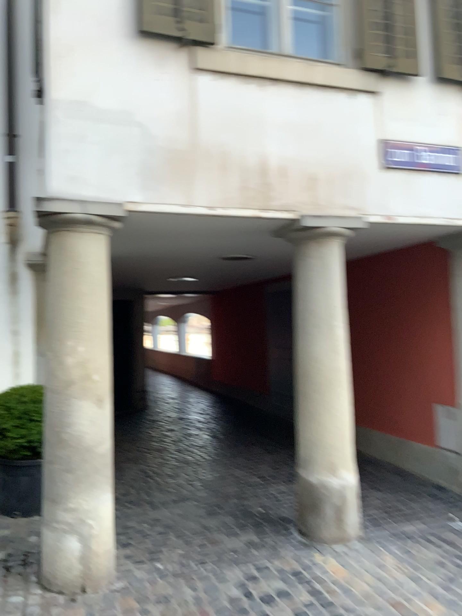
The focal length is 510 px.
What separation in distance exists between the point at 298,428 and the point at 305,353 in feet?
1.72

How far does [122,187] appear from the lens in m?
3.10

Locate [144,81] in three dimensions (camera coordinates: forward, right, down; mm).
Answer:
(3178, -530, -1360)

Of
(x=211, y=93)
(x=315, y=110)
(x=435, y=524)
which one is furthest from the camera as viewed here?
(x=435, y=524)

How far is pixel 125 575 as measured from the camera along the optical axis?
10.1 feet

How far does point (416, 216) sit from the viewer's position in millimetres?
3742

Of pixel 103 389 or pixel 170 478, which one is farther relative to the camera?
pixel 170 478

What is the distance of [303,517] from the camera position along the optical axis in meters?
3.56

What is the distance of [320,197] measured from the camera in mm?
3521

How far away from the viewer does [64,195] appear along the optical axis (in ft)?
9.80

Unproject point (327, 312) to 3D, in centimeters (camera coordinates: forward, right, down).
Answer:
(356, 67, 8)

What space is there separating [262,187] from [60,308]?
1495 mm

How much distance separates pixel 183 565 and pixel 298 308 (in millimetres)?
1852

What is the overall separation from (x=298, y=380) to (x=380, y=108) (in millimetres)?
2057

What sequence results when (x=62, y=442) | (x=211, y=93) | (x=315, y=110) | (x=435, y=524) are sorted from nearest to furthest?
(x=62, y=442) → (x=211, y=93) → (x=315, y=110) → (x=435, y=524)

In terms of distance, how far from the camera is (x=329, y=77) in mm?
3602

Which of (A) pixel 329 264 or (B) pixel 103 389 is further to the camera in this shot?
(A) pixel 329 264

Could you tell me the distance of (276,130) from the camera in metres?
3.46

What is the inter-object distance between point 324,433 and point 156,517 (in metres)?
1.47

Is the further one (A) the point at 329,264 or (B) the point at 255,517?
(B) the point at 255,517

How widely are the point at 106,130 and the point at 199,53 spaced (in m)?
0.82

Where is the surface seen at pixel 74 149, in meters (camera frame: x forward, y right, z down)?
(3.01, -0.91, -0.89)

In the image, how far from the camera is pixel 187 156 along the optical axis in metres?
3.24
